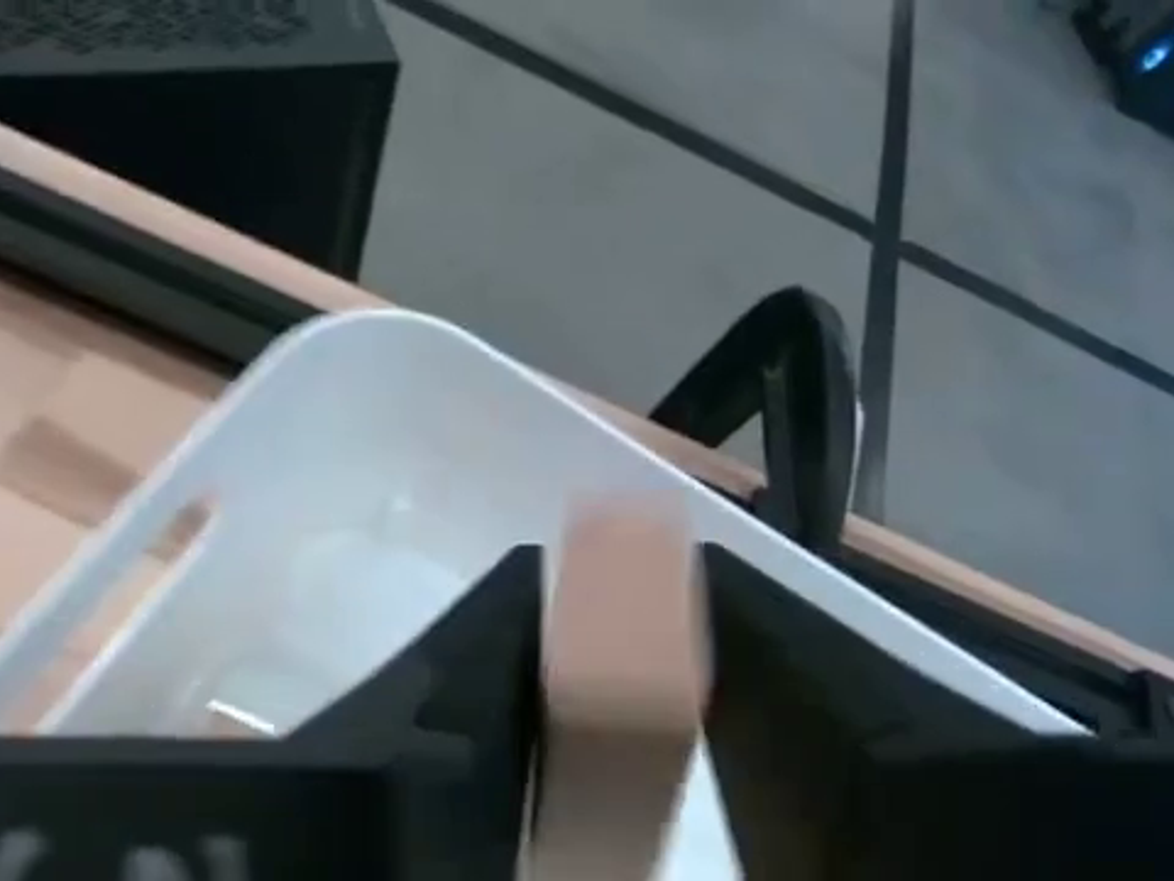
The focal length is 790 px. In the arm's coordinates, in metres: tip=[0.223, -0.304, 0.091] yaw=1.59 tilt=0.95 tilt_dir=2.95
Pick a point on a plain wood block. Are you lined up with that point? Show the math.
Plain wood block: pixel (624, 615)
Where the gripper would land if it went straight down: (616, 577)
Error right in the picture ~ -0.007 m
Error up in the picture ~ -0.013 m
Picture right, in the arm's axes = (cos(yaw), sin(yaw)) = (cos(1.59), sin(1.59)) = (-0.019, 1.000)
Picture up, in the arm's axes = (-sin(yaw), cos(yaw)) = (-1.000, -0.019)
Move = error right * picture right + error up * picture up = -0.007 * (-0.019, 1.000) + (-0.013) * (-1.000, -0.019) = (0.013, -0.007) m
Goal = tip + move = (0.223, -0.304) + (0.013, -0.007) = (0.236, -0.311) m
Length of the move = sqrt(0.013**2 + (-0.007)**2) = 0.015 m
Lined up (within 0.02 m)? 0.015 < 0.02, so yes
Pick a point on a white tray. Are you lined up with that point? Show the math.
White tray: pixel (360, 405)
Where the gripper would land if it went straight down: (616, 577)
Error right in the picture ~ -0.036 m
Error up in the picture ~ 0.042 m
Picture right, in the arm's axes = (cos(yaw), sin(yaw)) = (cos(1.59), sin(1.59)) = (-0.019, 1.000)
Picture up, in the arm's axes = (-sin(yaw), cos(yaw)) = (-1.000, -0.019)
Move = error right * picture right + error up * picture up = -0.036 * (-0.019, 1.000) + 0.042 * (-1.000, -0.019) = (-0.041, -0.037) m
Goal = tip + move = (0.223, -0.304) + (-0.041, -0.037) = (0.182, -0.341) m
Length of the move = sqrt((-0.041)**2 + (-0.037)**2) = 0.055 m
Lined up (within 0.02 m)? 0.055 >= 0.02, so no
